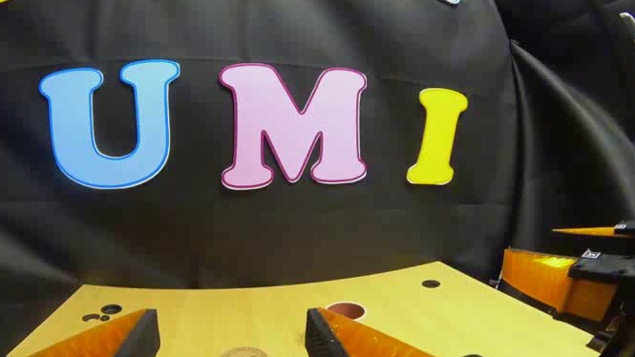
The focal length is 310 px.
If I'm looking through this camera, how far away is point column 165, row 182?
Approximately 61.2 centimetres.
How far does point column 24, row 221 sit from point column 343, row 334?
Approximately 76.8 centimetres.
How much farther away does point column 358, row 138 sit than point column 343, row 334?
Approximately 63.3 centimetres.
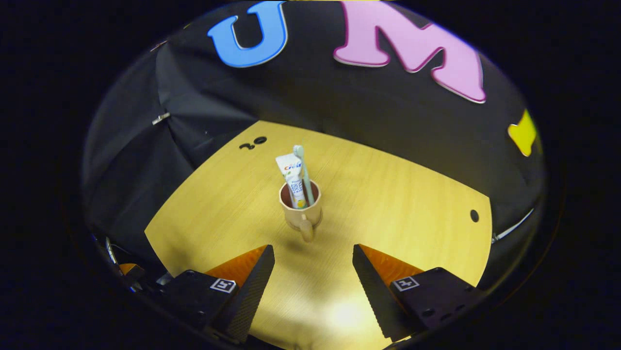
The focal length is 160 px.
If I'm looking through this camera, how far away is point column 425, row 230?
Approximately 29.2 centimetres.
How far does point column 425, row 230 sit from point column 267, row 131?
Approximately 67.1 centimetres.
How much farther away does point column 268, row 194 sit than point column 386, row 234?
Approximately 9.4 centimetres.
